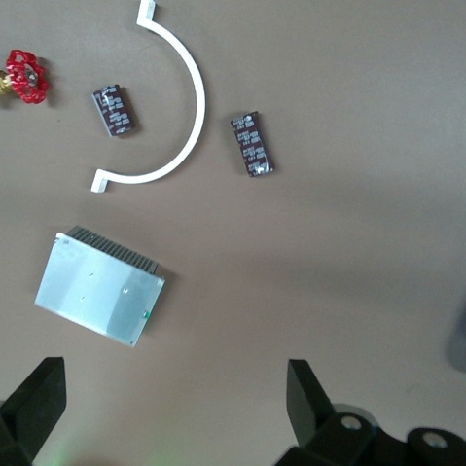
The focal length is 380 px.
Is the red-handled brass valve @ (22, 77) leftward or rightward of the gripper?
left

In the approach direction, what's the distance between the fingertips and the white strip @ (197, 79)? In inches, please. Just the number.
9

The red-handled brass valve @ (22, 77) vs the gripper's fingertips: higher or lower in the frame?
higher

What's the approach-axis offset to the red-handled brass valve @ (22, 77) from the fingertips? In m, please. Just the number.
0.21

